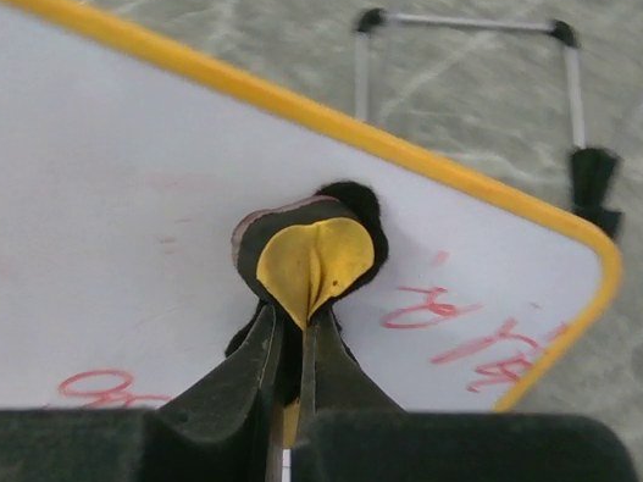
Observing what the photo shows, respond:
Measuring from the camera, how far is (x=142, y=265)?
6.20 inches

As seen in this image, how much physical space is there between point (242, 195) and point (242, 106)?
25 millimetres

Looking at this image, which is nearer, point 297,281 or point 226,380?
point 226,380

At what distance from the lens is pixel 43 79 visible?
128 mm

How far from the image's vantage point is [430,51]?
0.375 m

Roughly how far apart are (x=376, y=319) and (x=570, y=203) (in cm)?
24.4

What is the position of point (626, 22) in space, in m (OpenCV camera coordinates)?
(0.225, -0.161, 0.391)

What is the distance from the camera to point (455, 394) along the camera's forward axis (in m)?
0.189

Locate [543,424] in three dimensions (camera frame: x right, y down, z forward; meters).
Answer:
(0.014, 0.011, 0.033)

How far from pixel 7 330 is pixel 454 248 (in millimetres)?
140

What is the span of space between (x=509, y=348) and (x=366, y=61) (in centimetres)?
25.1

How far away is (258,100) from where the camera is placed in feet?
0.451

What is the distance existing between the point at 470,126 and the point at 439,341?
0.226 m

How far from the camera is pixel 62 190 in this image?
143 mm

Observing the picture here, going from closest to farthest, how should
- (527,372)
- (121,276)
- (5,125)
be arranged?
1. (5,125)
2. (121,276)
3. (527,372)

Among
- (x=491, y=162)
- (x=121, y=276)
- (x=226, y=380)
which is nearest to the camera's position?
(x=226, y=380)

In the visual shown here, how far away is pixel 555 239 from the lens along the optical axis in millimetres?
158

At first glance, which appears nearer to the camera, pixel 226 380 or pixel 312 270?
pixel 226 380

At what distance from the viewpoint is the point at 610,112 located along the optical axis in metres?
0.374

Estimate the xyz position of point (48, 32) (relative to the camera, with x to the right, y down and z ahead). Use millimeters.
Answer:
(-63, -48, 122)

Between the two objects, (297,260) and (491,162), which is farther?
(491,162)

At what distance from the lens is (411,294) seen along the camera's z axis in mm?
170

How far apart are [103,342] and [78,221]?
0.044 m
